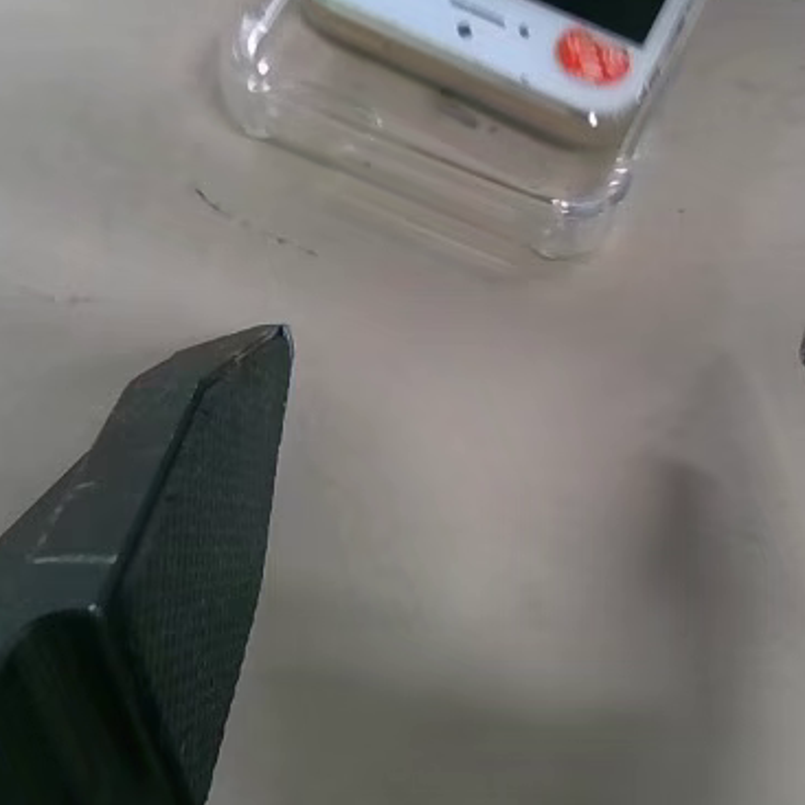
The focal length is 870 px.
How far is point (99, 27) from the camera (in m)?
0.127
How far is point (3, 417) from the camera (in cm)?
9.7
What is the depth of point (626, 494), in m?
0.106
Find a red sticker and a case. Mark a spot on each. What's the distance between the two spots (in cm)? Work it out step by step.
Red sticker: pixel (591, 60), depth ≈ 12.4 cm
Case: pixel (488, 180), depth ≈ 12.2 cm
Gap in the image plane ≈ 2.3 cm
Depth gap = 12.4 − 12.2 = 0.2 cm
Straight-line distance = √(gap in the image plane² + depth gap²) = √(2.3² + 0.2²) = 2.3 cm
